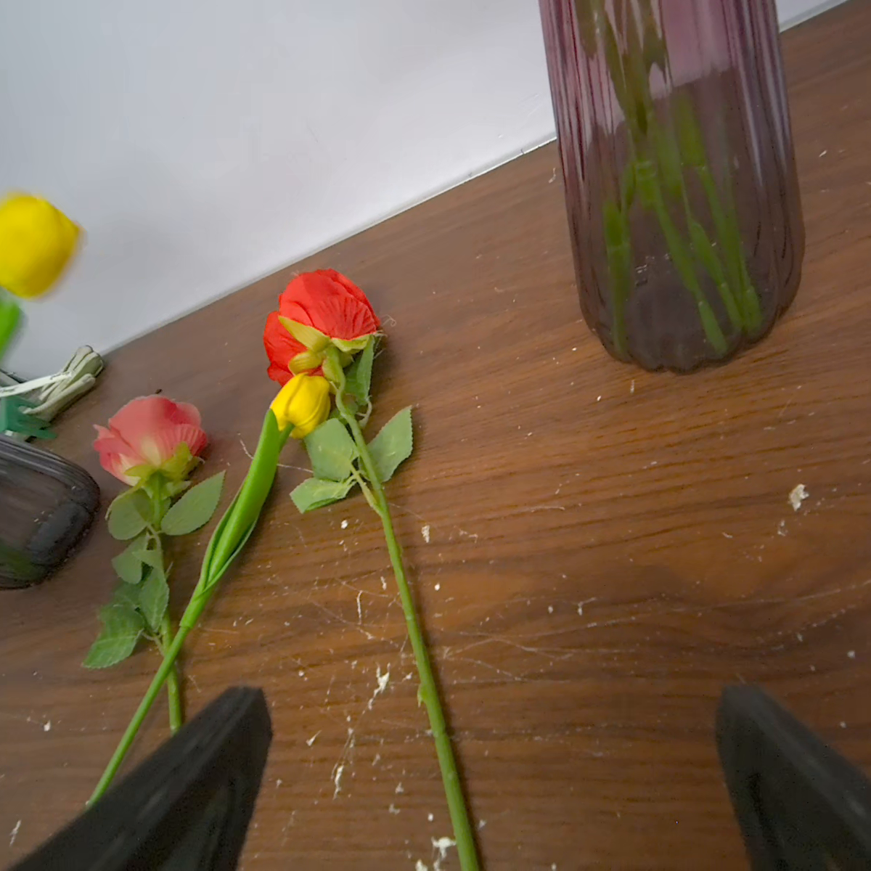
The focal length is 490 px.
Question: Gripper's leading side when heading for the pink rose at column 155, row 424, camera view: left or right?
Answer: left

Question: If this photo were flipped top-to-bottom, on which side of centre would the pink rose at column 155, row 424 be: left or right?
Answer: left

